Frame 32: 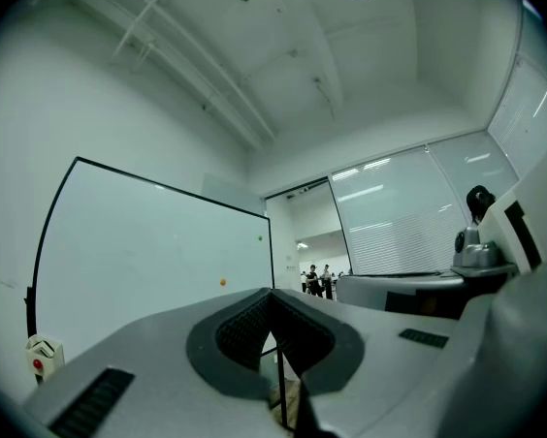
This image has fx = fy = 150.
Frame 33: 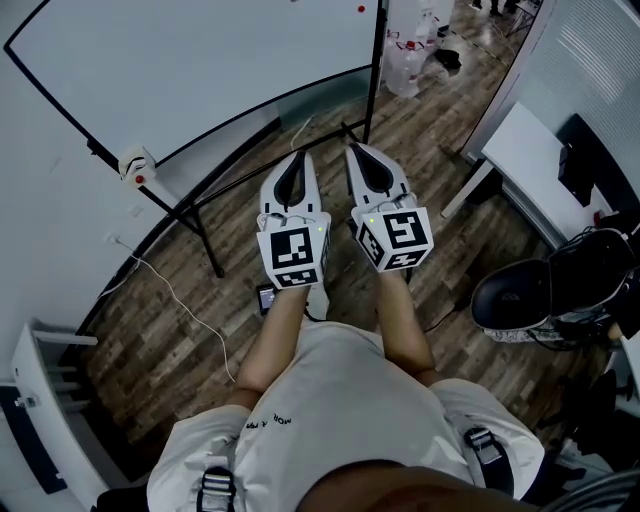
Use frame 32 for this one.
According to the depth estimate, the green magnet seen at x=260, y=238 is 958 millimetres from the camera.
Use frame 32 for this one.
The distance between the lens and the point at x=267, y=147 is 2318 millimetres.
